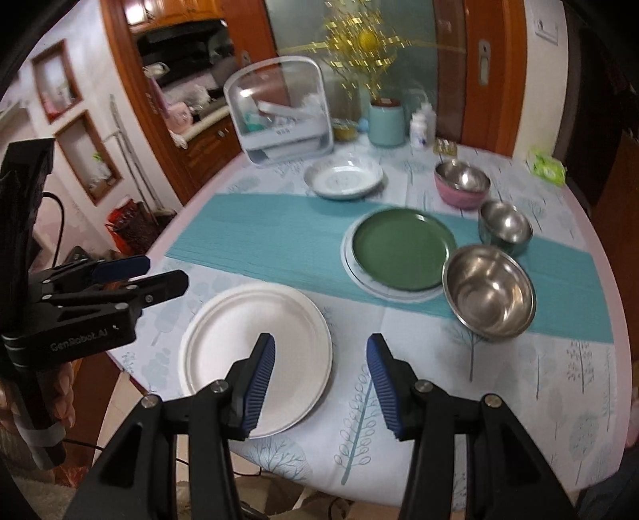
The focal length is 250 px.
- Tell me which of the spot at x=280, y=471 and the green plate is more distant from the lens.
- The green plate is further.
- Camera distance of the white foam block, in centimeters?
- There isn't a white foam block in this view.
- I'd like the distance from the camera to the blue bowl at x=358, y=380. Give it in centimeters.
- This image doesn't seem to have a blue bowl in it.
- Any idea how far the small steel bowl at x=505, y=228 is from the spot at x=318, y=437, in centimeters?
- 44.9 cm
